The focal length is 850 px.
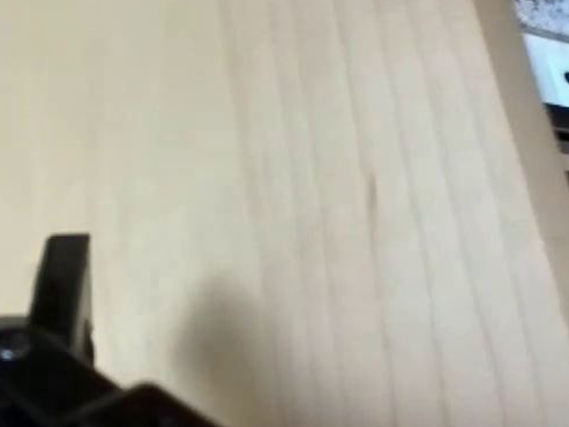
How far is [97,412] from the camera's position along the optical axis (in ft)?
0.304

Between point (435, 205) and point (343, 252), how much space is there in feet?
0.067

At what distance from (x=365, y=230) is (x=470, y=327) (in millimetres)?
27

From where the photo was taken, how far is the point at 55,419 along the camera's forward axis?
3.70 inches

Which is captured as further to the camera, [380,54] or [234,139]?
[234,139]

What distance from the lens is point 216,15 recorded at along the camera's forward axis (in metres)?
0.195

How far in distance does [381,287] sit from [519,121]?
37 millimetres

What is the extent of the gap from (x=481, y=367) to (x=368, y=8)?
0.231ft

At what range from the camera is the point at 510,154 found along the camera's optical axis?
0.468 feet

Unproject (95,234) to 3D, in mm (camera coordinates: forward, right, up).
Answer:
(214, -49, -6)

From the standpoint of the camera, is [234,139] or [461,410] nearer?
[461,410]

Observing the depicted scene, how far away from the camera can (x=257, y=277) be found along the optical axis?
0.572ft

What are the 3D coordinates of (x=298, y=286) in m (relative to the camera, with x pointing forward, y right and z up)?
(0.167, 0.002, -0.014)

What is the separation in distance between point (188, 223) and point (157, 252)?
12mm

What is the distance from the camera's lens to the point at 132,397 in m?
0.096

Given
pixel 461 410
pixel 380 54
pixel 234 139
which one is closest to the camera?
pixel 461 410

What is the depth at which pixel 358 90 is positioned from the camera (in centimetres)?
16.5

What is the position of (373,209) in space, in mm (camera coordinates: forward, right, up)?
(158, 16, 1)

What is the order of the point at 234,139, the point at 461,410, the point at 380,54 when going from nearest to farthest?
the point at 461,410, the point at 380,54, the point at 234,139

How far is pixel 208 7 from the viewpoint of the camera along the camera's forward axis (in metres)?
0.197

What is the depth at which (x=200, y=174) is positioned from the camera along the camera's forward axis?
19.1cm
